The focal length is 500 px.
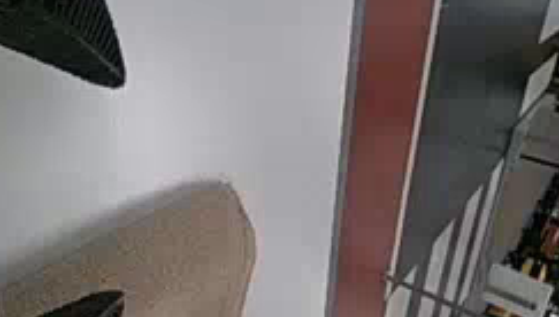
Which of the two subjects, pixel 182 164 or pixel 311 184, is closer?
pixel 182 164

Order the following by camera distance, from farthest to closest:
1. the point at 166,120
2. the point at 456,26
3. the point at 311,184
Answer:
1. the point at 456,26
2. the point at 311,184
3. the point at 166,120

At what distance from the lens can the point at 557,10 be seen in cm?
640.1

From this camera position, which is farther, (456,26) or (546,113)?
(546,113)

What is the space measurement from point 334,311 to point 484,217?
13.247 feet

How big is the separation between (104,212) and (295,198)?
0.661 ft

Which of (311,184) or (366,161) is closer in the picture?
(311,184)

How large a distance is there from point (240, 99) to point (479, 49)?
395.9cm

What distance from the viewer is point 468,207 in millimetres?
5311

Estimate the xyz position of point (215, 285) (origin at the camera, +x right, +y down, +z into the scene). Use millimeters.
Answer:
(-45, 89, 346)

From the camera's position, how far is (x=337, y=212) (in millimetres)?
2506

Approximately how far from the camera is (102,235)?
29.5 cm

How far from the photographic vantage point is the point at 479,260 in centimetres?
691.2

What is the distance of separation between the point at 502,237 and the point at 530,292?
1230 mm

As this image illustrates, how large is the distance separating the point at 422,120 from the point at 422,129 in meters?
0.077

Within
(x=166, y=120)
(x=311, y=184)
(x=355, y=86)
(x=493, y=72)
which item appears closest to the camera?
(x=166, y=120)

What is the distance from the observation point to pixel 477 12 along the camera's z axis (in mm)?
3543

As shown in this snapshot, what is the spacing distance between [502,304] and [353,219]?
18.254 ft

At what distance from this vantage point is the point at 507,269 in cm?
750.8

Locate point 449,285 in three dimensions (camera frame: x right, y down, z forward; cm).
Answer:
(202.1, 151.5, 571.4)

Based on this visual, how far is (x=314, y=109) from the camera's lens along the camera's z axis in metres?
0.436

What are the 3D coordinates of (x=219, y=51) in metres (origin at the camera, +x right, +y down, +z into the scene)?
(-0.038, -0.068, 0.326)

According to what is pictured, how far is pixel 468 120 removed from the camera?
4.225m
